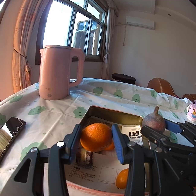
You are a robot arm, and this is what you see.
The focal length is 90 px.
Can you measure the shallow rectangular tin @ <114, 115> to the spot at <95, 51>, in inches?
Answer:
87.7 inches
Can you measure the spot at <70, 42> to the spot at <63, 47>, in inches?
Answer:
47.5 inches
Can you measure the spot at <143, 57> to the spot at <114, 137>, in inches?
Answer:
102.6 inches
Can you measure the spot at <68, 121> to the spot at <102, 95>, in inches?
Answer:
8.2 inches
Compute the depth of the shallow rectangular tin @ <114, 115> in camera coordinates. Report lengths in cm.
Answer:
It's roughly 24.9 centimetres from the lens.
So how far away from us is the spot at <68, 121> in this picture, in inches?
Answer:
Approximately 9.4 inches.
